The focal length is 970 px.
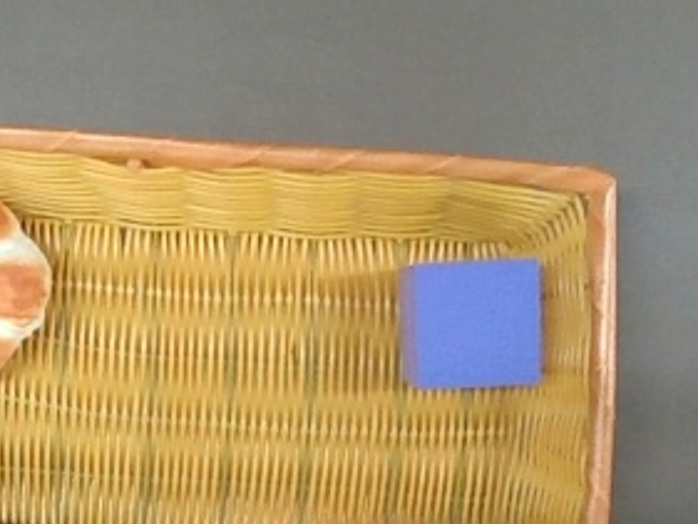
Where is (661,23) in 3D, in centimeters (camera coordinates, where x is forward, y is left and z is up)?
(54.5, -16.7, 12.6)

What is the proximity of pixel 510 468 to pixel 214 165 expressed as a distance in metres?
0.223

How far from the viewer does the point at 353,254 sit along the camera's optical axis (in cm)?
52.6

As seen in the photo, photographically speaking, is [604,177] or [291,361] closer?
[604,177]

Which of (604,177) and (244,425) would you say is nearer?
(604,177)

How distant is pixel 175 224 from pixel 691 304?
0.285m

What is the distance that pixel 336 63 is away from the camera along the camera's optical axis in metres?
0.533

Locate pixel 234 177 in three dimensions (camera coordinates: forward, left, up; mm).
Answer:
(476, 56, 40)

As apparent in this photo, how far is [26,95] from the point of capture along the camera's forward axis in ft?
1.712

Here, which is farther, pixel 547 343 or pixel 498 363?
pixel 547 343

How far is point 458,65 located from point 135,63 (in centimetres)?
17.2

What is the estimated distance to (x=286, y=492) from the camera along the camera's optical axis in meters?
0.514

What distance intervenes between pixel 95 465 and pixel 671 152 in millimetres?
356

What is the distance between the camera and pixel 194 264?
0.521 metres

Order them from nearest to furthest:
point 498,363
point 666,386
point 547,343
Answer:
point 498,363
point 547,343
point 666,386

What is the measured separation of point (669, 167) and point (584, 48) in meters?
0.079

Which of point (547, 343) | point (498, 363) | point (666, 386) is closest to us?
point (498, 363)

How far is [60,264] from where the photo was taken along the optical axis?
1.689ft

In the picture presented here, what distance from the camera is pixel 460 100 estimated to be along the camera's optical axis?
53.6 centimetres

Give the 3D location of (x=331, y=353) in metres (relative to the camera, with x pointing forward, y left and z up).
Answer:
(0.522, 0.010, -0.051)

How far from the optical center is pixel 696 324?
0.538 metres

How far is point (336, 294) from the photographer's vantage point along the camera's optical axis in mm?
524
